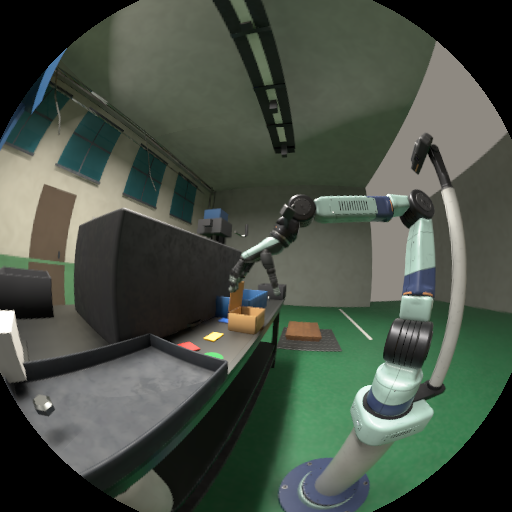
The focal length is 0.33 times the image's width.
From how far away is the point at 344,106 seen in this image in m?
2.202

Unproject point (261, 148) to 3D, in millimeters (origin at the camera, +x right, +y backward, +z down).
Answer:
(155, -4127, -3037)

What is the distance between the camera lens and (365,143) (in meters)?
3.126

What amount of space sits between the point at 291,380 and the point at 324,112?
15.375 feet

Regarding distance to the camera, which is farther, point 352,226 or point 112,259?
point 352,226

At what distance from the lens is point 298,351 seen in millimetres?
2134

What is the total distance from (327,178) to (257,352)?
5.933 metres

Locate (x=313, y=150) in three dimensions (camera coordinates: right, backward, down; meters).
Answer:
(1.621, -3.950, -2.974)

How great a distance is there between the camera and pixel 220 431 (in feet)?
1.647

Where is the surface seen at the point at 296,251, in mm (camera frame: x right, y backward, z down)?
(1436, -5893, -160)

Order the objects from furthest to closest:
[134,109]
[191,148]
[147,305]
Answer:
1. [191,148]
2. [134,109]
3. [147,305]

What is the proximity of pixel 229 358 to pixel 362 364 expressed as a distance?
2.056 metres

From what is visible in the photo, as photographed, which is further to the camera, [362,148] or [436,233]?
[436,233]

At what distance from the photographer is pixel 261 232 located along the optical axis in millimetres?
6306

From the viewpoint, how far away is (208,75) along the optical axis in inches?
68.35

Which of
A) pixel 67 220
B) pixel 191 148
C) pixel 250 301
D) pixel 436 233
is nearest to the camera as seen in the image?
pixel 250 301

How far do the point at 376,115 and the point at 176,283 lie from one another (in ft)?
15.115

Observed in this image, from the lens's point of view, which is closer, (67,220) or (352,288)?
(67,220)

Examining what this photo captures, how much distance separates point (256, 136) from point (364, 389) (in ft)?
15.823

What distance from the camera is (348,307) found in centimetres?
510.7

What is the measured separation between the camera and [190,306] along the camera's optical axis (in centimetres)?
72.1

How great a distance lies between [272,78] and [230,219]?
18.353 ft

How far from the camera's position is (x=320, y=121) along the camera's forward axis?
2827mm
